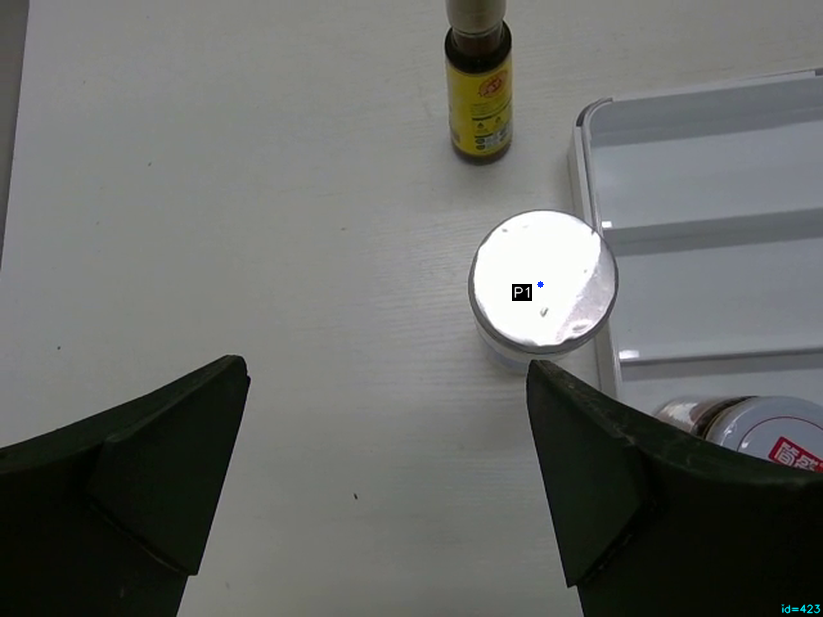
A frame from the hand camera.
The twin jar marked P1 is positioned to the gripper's right.
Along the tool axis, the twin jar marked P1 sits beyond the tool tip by five centimetres.
